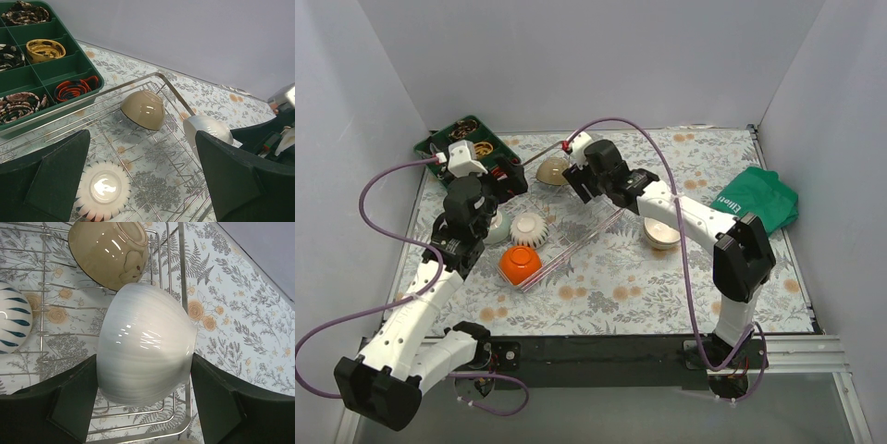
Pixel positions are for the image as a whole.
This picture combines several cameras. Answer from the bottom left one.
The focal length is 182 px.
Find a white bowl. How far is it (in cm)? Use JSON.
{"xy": [142, 346], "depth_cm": 12.2}
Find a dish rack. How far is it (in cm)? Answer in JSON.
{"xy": [183, 291], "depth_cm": 23.6}
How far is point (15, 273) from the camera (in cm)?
28.2
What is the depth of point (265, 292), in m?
0.41
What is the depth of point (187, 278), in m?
0.36
